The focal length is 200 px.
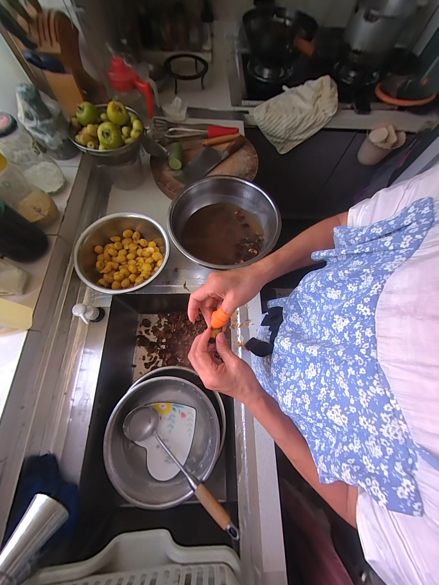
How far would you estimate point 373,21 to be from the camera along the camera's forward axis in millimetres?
766

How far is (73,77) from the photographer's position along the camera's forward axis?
58.0 cm

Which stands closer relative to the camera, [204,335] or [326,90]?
[204,335]

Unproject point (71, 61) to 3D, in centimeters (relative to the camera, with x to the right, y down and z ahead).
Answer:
(-42.6, -66.5, 56.9)

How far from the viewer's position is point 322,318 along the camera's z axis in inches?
9.96

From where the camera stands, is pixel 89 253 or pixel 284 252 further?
pixel 89 253

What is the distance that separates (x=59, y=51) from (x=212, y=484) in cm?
125.3

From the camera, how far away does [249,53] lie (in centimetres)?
95.6

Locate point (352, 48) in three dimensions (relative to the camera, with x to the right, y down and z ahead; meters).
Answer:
(0.578, -1.061, 0.858)

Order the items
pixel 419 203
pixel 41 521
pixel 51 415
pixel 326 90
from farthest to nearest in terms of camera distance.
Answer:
pixel 326 90 > pixel 51 415 > pixel 41 521 > pixel 419 203

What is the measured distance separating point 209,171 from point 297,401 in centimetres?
73.0

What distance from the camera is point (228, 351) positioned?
31.3 cm

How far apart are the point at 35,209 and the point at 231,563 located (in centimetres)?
85.5

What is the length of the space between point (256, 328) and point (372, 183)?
4.278ft

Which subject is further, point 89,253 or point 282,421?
point 89,253

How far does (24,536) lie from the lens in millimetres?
235

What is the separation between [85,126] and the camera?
0.56 metres

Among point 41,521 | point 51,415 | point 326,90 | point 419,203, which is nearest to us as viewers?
point 419,203

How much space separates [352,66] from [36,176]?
1.36 meters

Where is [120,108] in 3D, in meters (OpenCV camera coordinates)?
(-0.278, -0.515, 0.553)

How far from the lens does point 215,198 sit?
643 mm

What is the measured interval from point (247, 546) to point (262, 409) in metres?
0.37

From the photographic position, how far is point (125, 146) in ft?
1.81
